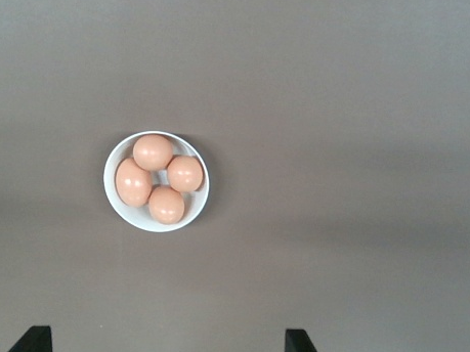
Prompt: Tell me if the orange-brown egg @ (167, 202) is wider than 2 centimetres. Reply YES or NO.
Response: YES

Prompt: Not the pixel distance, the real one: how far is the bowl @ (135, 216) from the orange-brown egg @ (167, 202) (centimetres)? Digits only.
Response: 5

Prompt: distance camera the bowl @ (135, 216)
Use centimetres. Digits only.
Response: 47

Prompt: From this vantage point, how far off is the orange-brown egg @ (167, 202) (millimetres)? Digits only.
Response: 452

